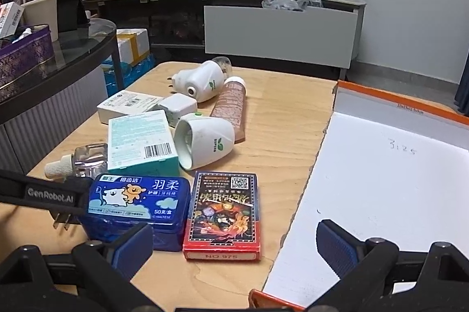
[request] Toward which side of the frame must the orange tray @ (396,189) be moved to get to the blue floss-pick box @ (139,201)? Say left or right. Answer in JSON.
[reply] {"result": "left"}
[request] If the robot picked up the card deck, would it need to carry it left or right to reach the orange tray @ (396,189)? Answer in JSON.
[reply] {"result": "right"}
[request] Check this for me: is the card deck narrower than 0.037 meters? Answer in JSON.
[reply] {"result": false}
